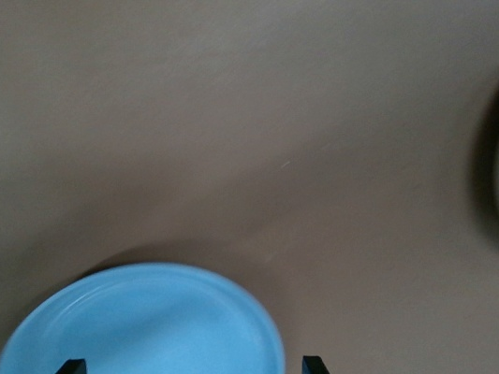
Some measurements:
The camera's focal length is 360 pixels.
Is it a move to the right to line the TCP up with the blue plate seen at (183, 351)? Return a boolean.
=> False
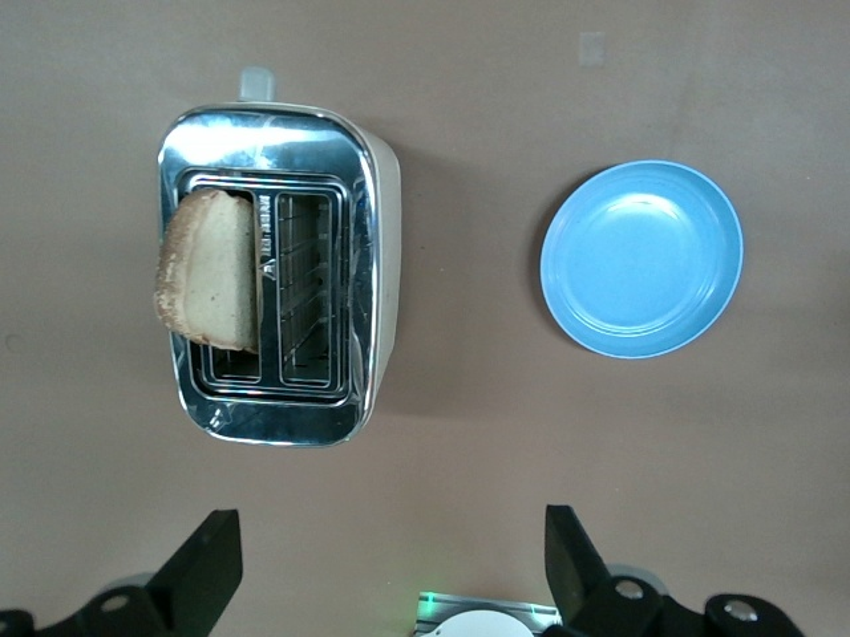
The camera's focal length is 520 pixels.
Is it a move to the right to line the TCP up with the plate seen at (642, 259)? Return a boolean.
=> True
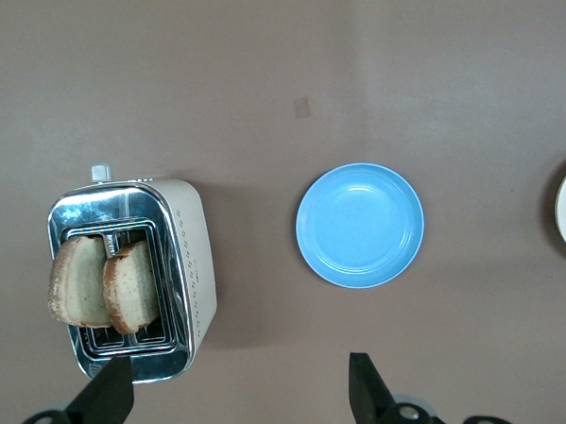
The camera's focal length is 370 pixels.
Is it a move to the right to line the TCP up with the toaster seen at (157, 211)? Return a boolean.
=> False
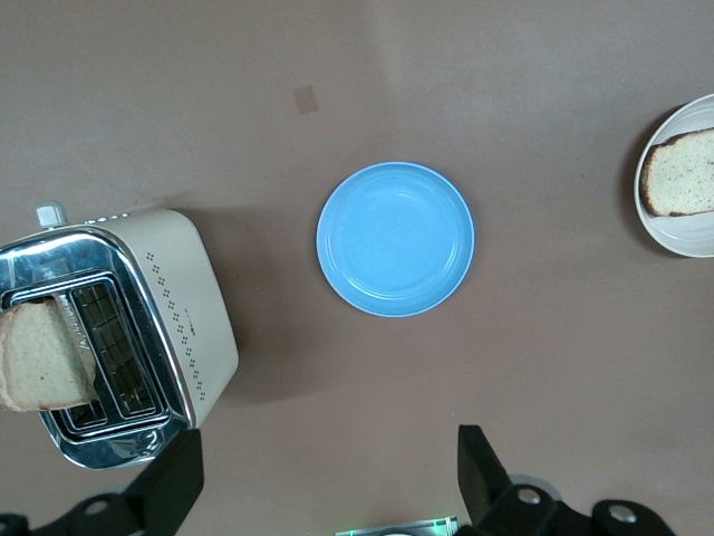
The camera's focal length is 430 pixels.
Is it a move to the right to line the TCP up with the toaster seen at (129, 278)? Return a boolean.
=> False
